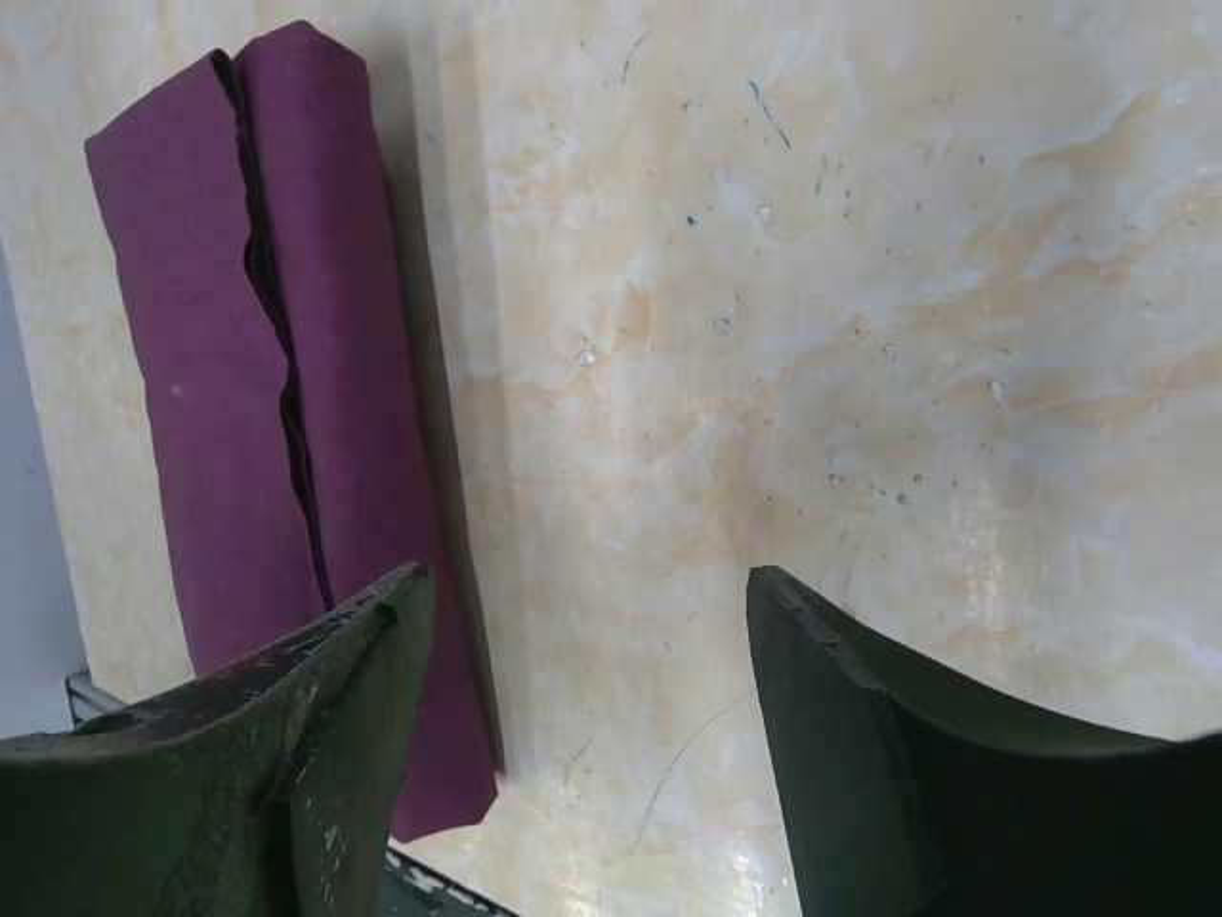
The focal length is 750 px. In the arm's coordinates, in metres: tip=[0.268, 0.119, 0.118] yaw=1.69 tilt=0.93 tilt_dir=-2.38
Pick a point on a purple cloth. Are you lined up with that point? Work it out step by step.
Purple cloth: at (252, 151)
Where the gripper would land if lowered straight down: (807, 485)
Error right in the picture ≈ -0.195 m
Error up in the picture ≈ 0.112 m
Picture right, in the arm's axes = (cos(yaw), sin(yaw)) = (cos(1.69), sin(1.69)) = (-0.119, 0.993)
Picture up, in the arm's axes = (-sin(yaw), cos(yaw)) = (-0.993, -0.119)
Move = error right · picture right + error up · picture up = -0.195 · (-0.119, 0.993) + 0.112 · (-0.993, -0.119) = (-0.088, -0.207) m
New position = tip + move = (0.268, 0.119) + (-0.088, -0.207) = (0.180, -0.088) m
Distance to move = √((-0.088)² + (-0.207)²) = 0.225 m
Lined up (within 0.02 m)? 0.225 ≥ 0.02, so no
